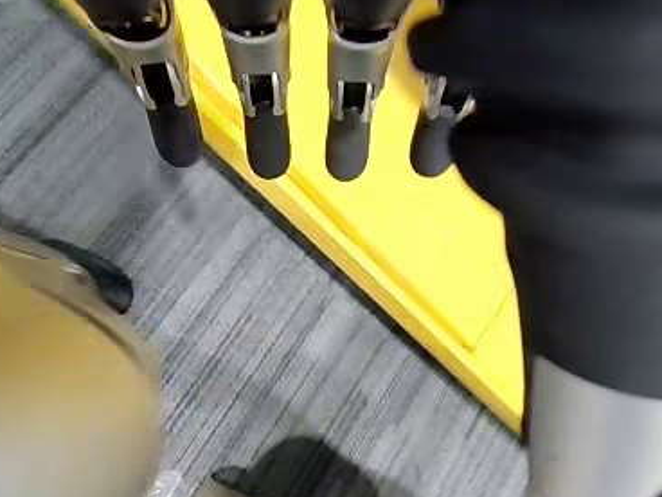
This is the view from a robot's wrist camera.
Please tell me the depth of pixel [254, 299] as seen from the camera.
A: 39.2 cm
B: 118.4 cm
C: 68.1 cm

C: 68.1 cm

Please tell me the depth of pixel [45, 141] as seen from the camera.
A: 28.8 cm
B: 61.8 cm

B: 61.8 cm

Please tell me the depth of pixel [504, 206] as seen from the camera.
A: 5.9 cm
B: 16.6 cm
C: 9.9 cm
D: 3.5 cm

C: 9.9 cm

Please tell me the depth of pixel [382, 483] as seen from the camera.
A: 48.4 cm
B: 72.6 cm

B: 72.6 cm

